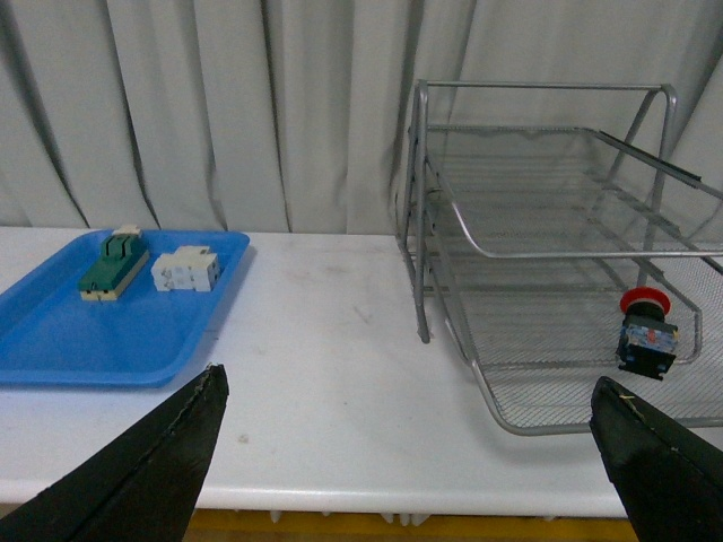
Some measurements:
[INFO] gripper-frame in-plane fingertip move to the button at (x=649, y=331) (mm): right by 204, then down by 130
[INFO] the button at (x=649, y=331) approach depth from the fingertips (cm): 18.8
